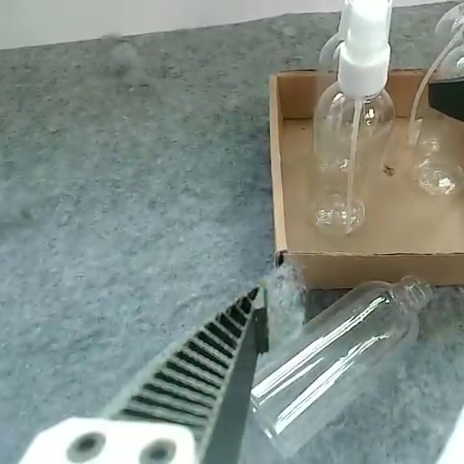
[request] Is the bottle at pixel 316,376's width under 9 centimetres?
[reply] yes
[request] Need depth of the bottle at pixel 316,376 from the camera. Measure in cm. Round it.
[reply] 23
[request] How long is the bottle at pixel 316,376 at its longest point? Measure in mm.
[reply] 120
